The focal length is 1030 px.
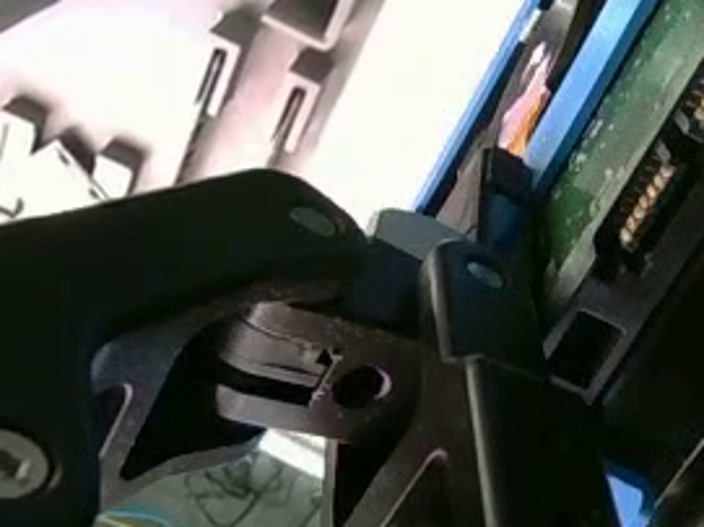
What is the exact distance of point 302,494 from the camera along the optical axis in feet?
5.581

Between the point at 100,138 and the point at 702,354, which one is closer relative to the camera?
the point at 702,354

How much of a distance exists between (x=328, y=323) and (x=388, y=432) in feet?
0.050

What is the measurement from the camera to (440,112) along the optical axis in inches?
18.86

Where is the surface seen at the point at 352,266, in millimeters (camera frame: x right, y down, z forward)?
(0, 0, 112)

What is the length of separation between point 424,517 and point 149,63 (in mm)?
423

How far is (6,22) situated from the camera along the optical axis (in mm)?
411

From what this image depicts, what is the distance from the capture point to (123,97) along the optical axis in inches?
19.66

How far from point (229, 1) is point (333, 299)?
37.7cm

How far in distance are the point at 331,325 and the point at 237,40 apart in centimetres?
36.3

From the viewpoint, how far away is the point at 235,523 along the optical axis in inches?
68.82

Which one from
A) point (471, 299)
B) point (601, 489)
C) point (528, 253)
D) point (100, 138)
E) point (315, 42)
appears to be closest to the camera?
point (601, 489)

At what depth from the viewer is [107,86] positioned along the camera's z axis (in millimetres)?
499

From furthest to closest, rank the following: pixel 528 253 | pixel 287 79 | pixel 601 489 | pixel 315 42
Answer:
pixel 287 79 → pixel 315 42 → pixel 528 253 → pixel 601 489

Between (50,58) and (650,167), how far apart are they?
16.52 inches

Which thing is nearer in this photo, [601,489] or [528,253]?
[601,489]

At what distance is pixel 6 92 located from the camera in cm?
51.1

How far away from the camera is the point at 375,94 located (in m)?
0.480

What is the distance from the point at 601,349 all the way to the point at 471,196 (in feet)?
0.149

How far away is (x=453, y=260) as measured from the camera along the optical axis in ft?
0.391

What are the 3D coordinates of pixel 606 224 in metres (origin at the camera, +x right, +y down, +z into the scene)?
(0.032, -0.005, 0.127)

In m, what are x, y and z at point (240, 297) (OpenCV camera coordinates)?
(-0.010, 0.003, 0.102)

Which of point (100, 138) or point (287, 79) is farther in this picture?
point (100, 138)
